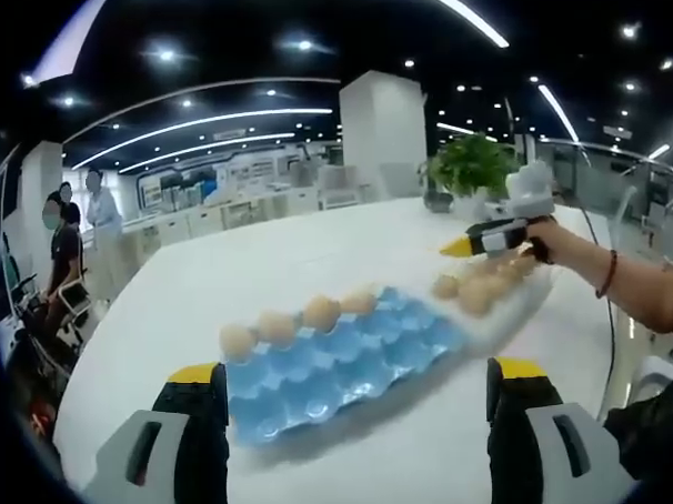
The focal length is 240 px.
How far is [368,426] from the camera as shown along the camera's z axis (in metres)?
0.157

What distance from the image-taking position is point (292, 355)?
21.4 centimetres

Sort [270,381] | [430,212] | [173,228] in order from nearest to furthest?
[270,381], [430,212], [173,228]

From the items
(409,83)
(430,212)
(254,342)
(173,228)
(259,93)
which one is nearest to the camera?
(254,342)

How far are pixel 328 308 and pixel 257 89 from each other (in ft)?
14.983

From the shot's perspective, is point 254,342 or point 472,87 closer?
point 254,342

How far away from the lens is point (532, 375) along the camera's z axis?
65 millimetres

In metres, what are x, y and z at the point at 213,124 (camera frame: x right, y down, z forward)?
(-2.885, -2.910, 4.341)

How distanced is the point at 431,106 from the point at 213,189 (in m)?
4.115

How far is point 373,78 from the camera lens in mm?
2896

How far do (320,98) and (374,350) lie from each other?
16.653 feet

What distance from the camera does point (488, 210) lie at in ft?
2.517

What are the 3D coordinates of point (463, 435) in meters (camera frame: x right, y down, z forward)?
(0.100, 0.151, 0.127)

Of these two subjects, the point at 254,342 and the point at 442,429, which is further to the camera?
the point at 254,342

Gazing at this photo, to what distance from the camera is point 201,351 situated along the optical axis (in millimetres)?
260

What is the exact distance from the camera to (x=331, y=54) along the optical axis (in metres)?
2.755

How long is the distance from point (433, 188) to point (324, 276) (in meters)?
0.724

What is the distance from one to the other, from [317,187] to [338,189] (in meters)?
0.290

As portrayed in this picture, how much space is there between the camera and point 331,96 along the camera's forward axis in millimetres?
4070

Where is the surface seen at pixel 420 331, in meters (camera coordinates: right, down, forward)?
(0.085, 0.082, 0.222)

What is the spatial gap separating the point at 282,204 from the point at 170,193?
3.739m

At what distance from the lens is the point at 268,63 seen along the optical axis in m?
2.697
